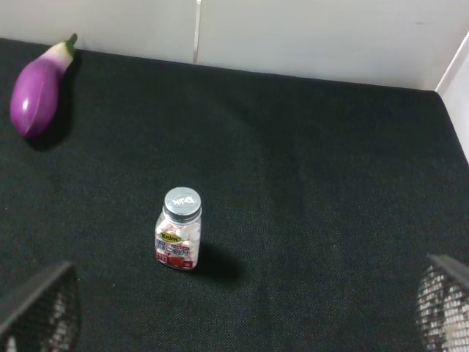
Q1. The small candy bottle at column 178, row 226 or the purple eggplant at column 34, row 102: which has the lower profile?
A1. the purple eggplant

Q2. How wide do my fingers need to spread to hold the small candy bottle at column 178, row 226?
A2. 40 millimeters

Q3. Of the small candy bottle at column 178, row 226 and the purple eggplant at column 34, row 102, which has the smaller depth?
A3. the small candy bottle

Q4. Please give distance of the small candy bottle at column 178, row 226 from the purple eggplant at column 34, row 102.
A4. 245 millimeters

